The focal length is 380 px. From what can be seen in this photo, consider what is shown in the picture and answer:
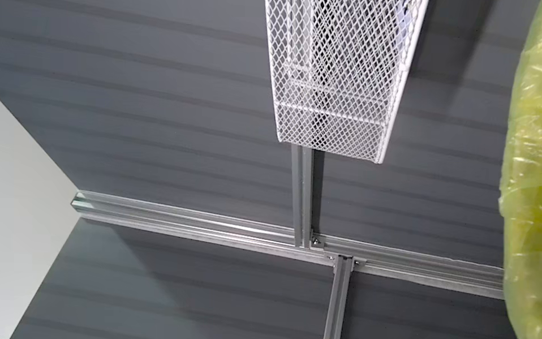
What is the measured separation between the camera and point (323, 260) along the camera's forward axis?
0.759 meters

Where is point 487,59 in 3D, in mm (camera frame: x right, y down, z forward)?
(233, -112, 386)

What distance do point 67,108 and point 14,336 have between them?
386 mm

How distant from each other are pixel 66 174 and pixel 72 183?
2.7cm

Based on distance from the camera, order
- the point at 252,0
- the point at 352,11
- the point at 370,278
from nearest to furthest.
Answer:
the point at 352,11 → the point at 252,0 → the point at 370,278

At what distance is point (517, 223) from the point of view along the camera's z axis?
177mm

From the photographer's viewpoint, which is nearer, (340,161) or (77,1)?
(77,1)

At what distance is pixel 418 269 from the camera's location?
0.712m

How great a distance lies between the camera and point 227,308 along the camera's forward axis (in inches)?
28.95

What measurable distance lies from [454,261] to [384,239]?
0.506 feet

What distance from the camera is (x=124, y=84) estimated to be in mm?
602

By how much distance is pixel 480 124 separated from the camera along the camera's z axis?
446 millimetres

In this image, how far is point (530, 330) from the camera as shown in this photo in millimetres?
144

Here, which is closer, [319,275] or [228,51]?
[228,51]

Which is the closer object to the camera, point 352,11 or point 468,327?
point 352,11

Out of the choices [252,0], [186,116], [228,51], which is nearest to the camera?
[252,0]

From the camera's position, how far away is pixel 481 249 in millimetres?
643

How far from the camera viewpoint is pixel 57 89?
2.145 ft

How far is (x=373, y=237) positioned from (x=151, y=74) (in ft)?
1.456

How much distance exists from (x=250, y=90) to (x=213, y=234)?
359 mm

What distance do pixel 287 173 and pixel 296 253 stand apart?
0.199m

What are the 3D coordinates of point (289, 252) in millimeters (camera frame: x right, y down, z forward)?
(41, 159, 772)

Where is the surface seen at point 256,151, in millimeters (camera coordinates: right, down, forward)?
(-17, -23, 628)
